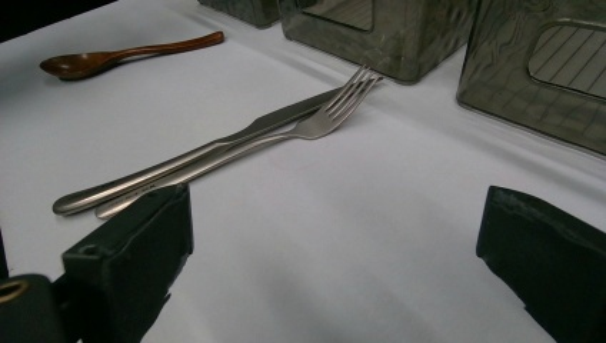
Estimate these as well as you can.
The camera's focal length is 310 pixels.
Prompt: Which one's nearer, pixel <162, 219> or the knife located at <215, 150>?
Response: Pretty sure it's pixel <162, 219>.

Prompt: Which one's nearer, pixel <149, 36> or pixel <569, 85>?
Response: Pretty sure it's pixel <569, 85>.

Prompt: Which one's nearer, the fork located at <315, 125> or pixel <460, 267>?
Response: Pretty sure it's pixel <460, 267>.

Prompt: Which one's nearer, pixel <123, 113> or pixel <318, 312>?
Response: Pretty sure it's pixel <318, 312>.

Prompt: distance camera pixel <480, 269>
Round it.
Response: It's roughly 5in from the lens.

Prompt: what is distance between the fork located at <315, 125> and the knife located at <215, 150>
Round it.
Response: 3in or so.

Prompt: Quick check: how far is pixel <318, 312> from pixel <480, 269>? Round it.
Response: Close to 3in.

